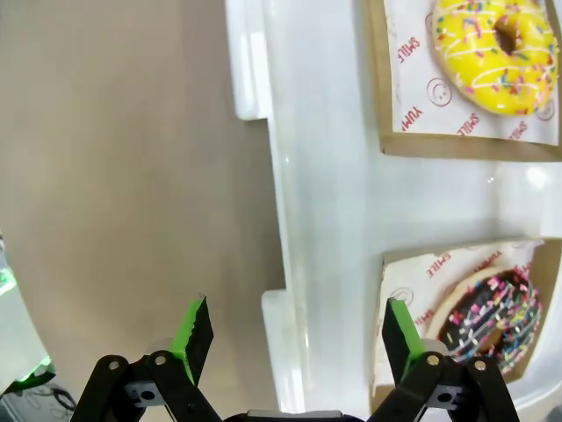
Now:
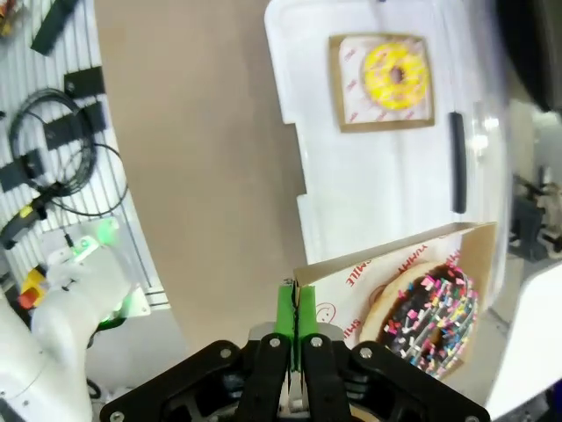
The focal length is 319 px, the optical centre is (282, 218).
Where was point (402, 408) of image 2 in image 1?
on the gripper
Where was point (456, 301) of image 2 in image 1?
moved
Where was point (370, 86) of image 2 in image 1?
[455, 51]
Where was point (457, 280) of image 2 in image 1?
moved
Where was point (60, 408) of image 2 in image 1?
out of view
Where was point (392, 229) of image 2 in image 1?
hidden
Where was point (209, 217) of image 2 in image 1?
[106, 300]
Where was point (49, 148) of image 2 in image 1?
out of view
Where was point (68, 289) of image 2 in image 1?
out of view
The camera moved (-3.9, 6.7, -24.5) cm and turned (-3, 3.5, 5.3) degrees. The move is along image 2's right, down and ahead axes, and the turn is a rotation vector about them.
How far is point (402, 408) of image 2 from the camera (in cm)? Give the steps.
Same point in image 1: it moves with the camera, so can't triangulate
Depth by eye: about 7.9 cm
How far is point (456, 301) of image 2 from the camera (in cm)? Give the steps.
Same point in image 1: it moved, so can't triangulate
Depth by eye: about 16.5 cm
